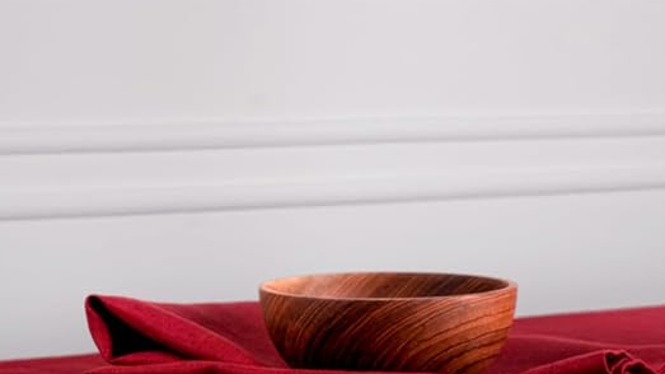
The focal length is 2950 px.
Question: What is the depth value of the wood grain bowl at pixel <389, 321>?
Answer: 1.43 m, roughly.

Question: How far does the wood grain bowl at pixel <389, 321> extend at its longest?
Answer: I'd guess 0.12 m.

